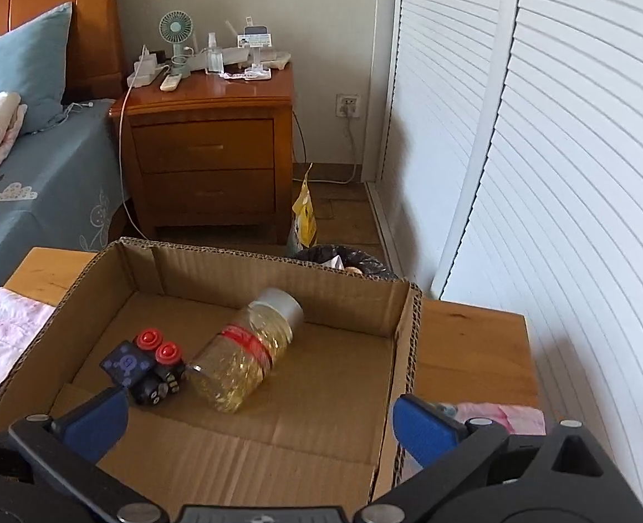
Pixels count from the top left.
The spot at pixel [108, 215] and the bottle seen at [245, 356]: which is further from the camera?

That would be the spot at pixel [108, 215].

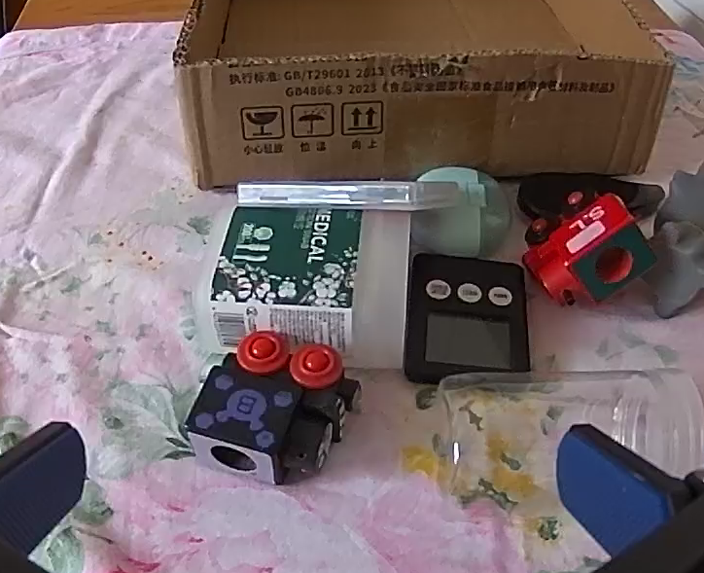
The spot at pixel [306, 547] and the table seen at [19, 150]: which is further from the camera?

That would be the table seen at [19, 150].

